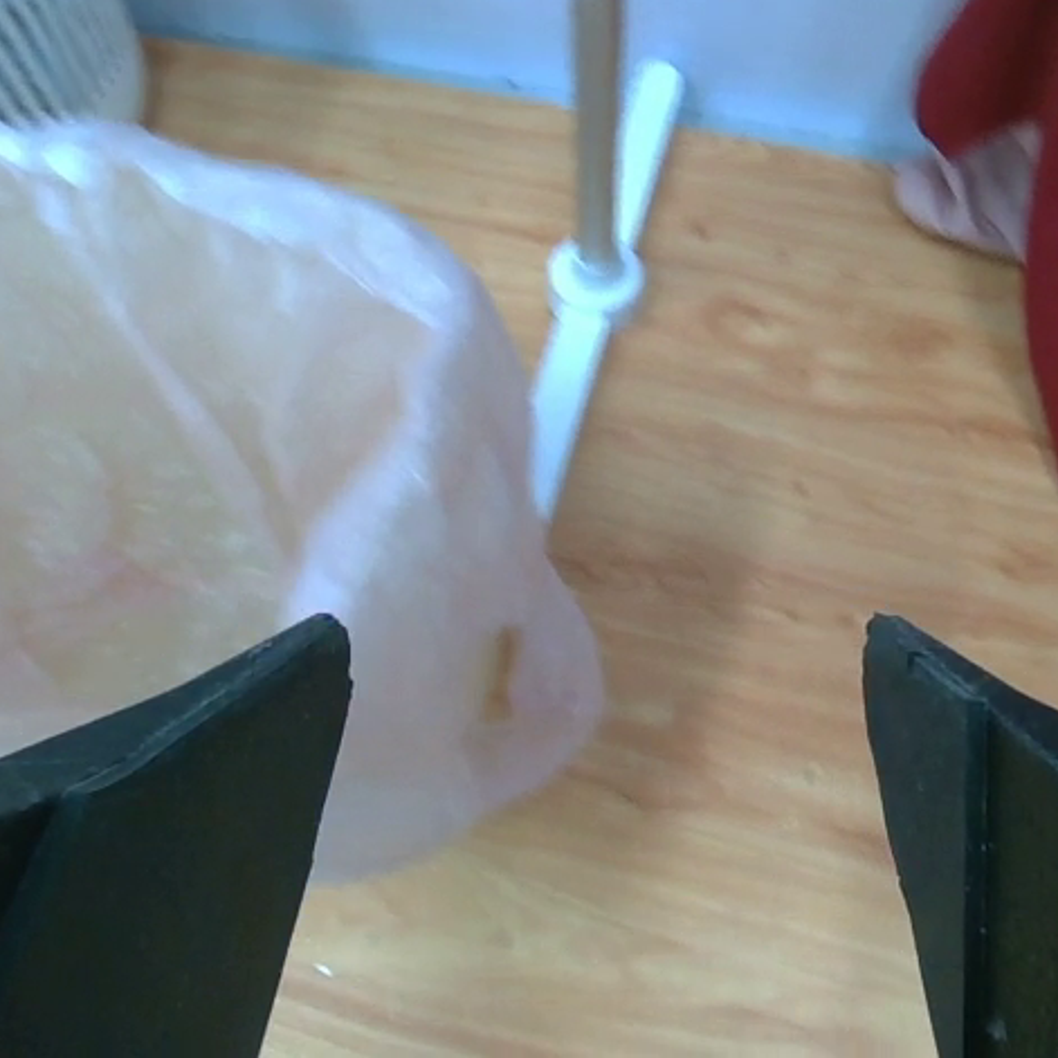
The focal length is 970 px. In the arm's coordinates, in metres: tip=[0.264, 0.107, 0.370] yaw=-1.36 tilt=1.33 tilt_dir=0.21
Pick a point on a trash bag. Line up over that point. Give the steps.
Trash bag: pixel (117, 418)
Going straight down, the gripper lands at: (629, 884)
Error right in the image ~ -0.213 m
Error up in the image ~ 0.163 m
Image right, in the arm's axes = (cos(yaw), sin(yaw)) = (cos(-1.36), sin(-1.36)) = (0.209, -0.978)
Image up, in the arm's axes = (-sin(yaw), cos(yaw)) = (0.978, 0.209)
Move = error right * image right + error up * image up = -0.213 * (0.209, -0.978) + 0.163 * (0.978, 0.209) = (0.115, 0.242) m
Target = tip + move = (0.264, 0.107) + (0.115, 0.242) = (0.379, 0.349) m
Length of the move = sqrt(0.115**2 + 0.242**2) = 0.268 m
Already lined up (within 0.02 m)? 0.268 >= 0.02, so no
